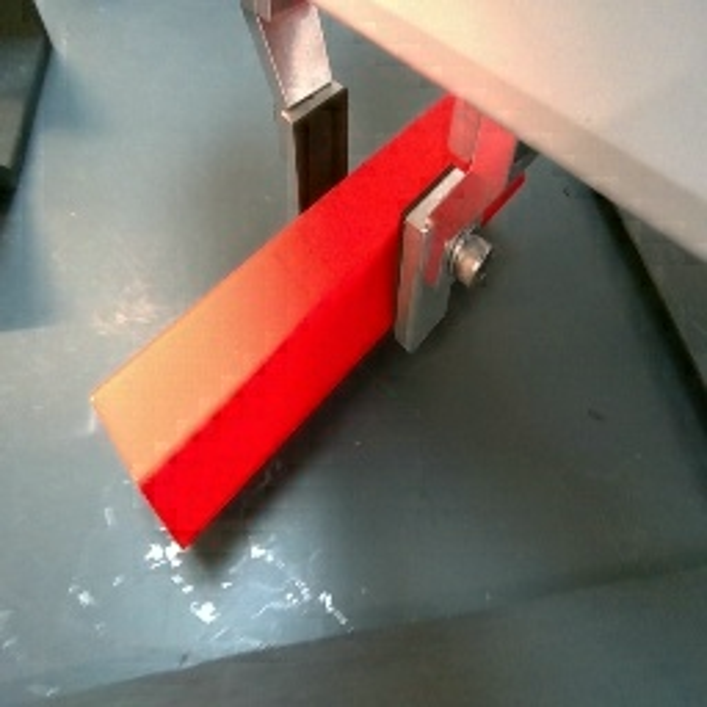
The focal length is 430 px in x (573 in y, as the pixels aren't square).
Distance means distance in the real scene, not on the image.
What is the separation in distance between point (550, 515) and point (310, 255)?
3.80 inches

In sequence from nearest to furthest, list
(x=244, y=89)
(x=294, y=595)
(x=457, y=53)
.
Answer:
(x=457, y=53)
(x=294, y=595)
(x=244, y=89)

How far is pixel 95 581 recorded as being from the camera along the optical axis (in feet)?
0.40

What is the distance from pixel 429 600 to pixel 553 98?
0.10m

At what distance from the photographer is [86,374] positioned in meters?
0.15

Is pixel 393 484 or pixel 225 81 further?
pixel 225 81

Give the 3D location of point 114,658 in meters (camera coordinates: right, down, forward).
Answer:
(-0.062, 0.062, 0.115)

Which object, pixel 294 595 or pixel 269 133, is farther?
pixel 269 133

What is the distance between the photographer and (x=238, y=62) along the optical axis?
218mm

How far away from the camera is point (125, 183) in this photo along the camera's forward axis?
0.598ft

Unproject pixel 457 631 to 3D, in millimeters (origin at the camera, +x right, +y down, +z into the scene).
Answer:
(28, 53, 109)

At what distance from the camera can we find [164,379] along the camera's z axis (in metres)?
0.11

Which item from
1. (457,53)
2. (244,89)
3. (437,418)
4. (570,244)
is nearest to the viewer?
(457,53)

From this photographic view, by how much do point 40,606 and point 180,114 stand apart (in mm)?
160

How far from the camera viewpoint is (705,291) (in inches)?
5.90

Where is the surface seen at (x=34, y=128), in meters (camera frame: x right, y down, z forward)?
(-0.141, -0.076, 0.193)

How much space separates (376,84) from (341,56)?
0.080 ft

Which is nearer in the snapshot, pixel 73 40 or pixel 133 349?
pixel 133 349

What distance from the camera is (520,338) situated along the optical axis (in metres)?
0.16

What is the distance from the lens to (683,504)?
0.14 m

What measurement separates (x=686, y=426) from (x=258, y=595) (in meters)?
0.15

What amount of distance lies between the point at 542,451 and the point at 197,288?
131 millimetres

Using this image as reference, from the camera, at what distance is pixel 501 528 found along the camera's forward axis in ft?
0.44
